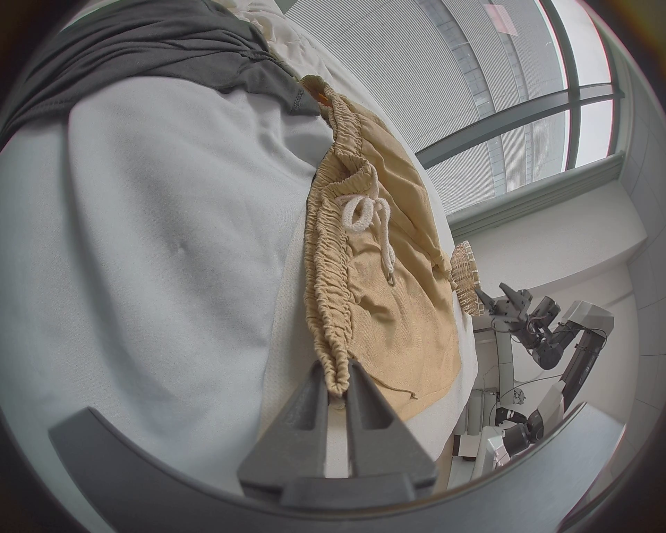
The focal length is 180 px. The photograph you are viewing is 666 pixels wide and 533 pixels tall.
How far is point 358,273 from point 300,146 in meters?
0.104

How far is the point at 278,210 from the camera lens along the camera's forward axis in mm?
93

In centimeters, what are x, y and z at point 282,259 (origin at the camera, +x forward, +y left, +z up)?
(9.5, 2.7, 0.4)

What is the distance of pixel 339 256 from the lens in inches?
4.65

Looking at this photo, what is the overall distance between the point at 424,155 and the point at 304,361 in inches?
62.87

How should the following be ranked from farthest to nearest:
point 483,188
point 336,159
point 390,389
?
point 483,188
point 336,159
point 390,389

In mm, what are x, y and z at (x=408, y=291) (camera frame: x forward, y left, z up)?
(216, -96, -31)

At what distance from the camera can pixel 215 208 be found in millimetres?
63

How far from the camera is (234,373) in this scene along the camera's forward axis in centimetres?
6.1

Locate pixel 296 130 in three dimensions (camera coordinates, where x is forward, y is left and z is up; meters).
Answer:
(0.112, 0.026, 0.101)

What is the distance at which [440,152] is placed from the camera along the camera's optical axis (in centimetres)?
108.5

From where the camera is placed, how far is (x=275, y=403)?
76 mm

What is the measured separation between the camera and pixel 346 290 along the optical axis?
0.360ft

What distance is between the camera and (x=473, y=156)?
103.9 cm

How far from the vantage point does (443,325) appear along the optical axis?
28.3 cm

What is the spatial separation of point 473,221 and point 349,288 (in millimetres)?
2068

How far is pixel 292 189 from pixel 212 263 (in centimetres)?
7.1

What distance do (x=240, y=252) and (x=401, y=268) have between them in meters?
0.185

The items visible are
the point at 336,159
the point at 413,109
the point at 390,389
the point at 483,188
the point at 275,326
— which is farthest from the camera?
the point at 483,188

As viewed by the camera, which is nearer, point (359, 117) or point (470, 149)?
point (359, 117)

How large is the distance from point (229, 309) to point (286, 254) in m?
0.046

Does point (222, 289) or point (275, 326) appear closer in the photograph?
point (222, 289)

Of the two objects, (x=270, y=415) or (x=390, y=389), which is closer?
(x=270, y=415)
